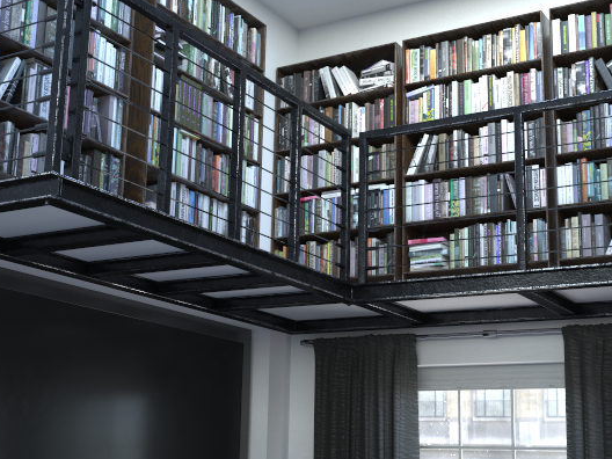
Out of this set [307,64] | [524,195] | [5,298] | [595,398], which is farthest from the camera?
[307,64]

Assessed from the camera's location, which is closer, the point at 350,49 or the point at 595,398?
the point at 595,398

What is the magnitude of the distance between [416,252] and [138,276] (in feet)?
5.53

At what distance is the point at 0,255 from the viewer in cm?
439

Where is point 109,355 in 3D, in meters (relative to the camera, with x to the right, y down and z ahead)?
(-1.01, 0.64, 5.21)

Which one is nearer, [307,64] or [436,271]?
[436,271]

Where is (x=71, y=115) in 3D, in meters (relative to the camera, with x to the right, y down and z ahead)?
(-0.84, -0.41, 3.64)

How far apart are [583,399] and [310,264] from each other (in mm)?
1796

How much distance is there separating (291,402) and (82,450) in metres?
1.80

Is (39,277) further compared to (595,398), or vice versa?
(595,398)

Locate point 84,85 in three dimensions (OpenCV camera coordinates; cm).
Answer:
(-80, -52, 368)

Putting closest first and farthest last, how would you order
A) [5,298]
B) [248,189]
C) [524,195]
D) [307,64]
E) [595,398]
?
[5,298]
[524,195]
[595,398]
[248,189]
[307,64]

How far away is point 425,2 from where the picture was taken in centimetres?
661

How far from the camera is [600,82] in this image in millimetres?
5778

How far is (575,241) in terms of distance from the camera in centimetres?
552

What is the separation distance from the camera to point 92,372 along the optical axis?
5.09 metres

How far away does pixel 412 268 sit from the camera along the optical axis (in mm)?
5930

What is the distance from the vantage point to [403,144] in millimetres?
6136

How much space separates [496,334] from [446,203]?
79 centimetres

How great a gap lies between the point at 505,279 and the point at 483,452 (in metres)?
1.42

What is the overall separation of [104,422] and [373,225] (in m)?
1.99

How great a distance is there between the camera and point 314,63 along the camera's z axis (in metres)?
6.63

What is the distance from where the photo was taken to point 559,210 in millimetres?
5602
